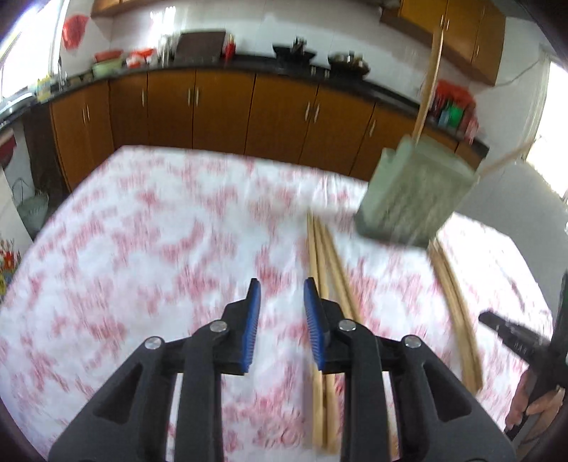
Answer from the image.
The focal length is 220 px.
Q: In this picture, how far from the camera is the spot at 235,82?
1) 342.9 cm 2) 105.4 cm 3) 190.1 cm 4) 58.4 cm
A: 2)
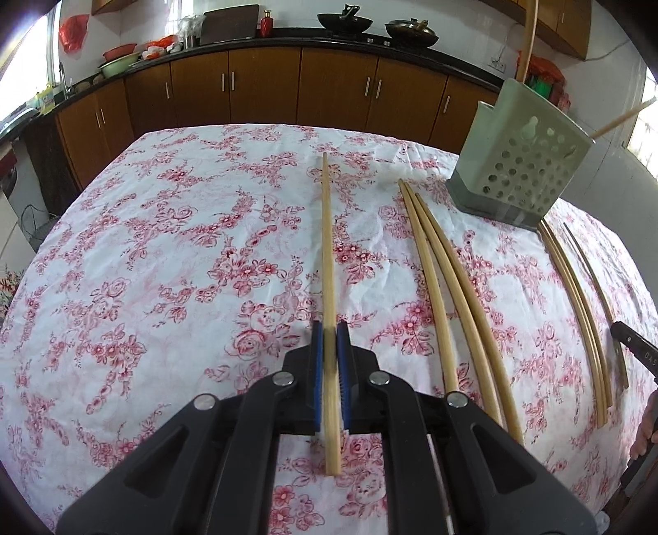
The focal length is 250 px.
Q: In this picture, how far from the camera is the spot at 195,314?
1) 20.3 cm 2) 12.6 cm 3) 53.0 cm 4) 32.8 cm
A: 2)
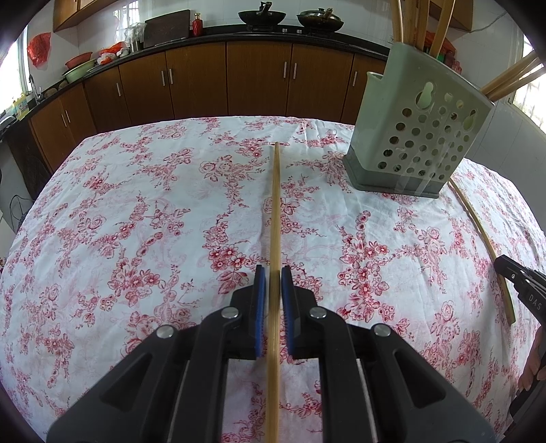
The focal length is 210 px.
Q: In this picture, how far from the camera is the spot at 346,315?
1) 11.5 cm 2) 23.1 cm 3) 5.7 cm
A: 1)
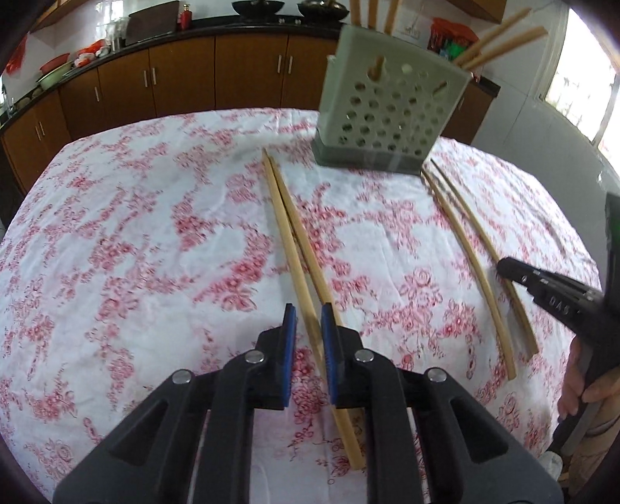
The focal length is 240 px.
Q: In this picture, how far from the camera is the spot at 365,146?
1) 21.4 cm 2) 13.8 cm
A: 1)
